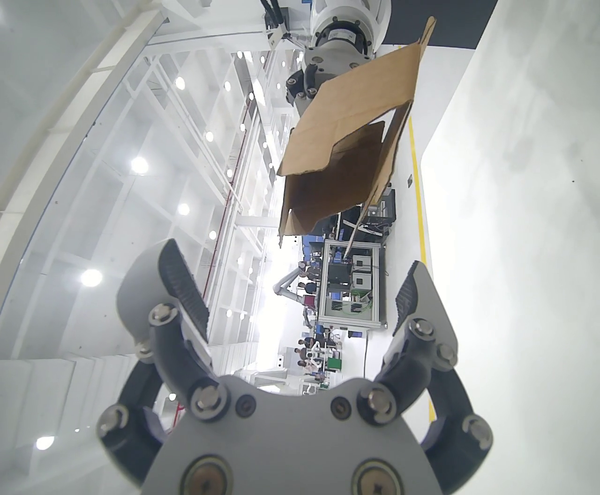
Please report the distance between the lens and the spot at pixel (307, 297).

3381 mm

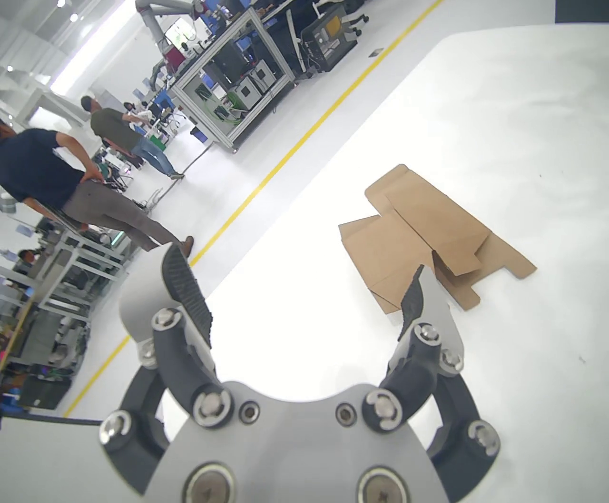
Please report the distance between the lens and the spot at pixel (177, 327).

77 mm

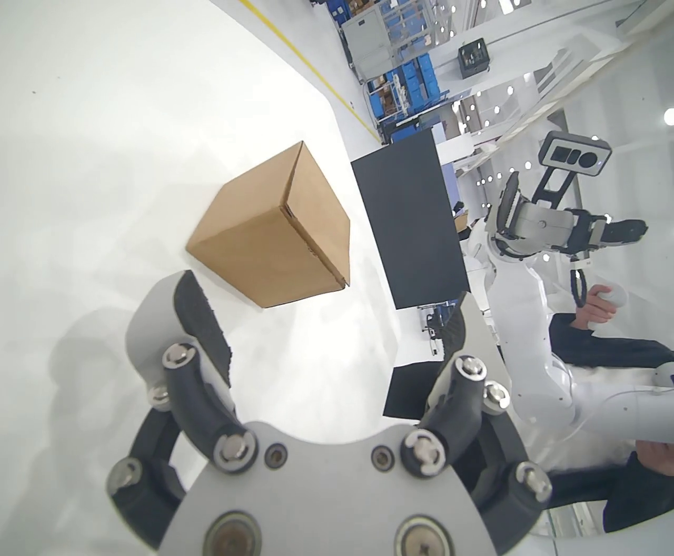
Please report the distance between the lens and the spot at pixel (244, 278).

188 mm

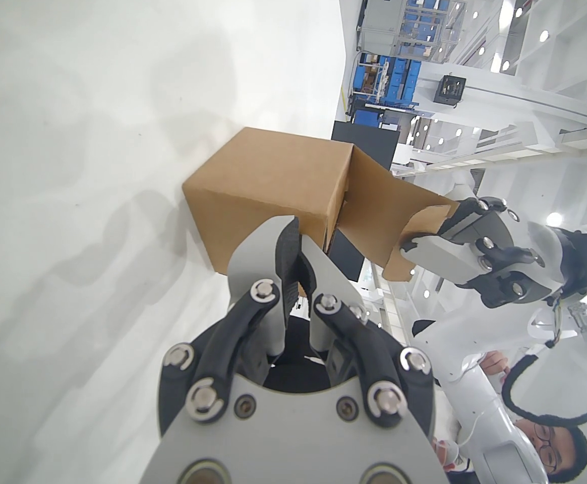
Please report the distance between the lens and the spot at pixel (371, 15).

4322 mm

